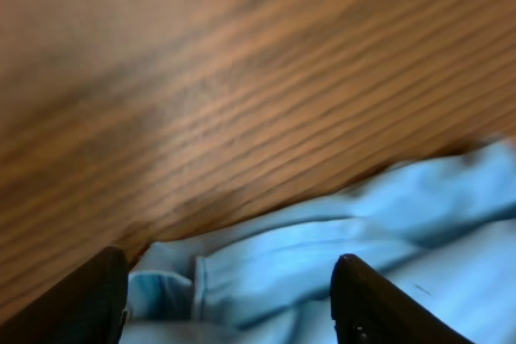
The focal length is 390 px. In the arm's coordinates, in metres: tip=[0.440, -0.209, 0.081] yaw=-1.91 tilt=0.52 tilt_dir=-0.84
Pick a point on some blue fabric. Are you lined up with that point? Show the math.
Blue fabric: at (490, 247)
Going straight down, the gripper lands at: (181, 204)
Error right in the picture ≈ 0.173 m
Error up in the picture ≈ -0.030 m
Picture right, in the arm's axes = (cos(yaw), sin(yaw)) = (cos(-1.91), sin(-1.91)) = (-0.333, -0.943)
Picture up, in the arm's axes = (-sin(yaw), cos(yaw)) = (0.943, -0.333)
Move = error right × picture right + error up × picture up = 0.173 × (-0.333, -0.943) + (-0.030) × (0.943, -0.333) = (-0.086, -0.153) m
Goal = tip + move = (0.440, -0.209) + (-0.086, -0.153) = (0.354, -0.362) m
Distance to move = √((-0.086)² + (-0.153)²) = 0.176 m
Lined up (within 0.02 m)? 0.176 ≥ 0.02, so no
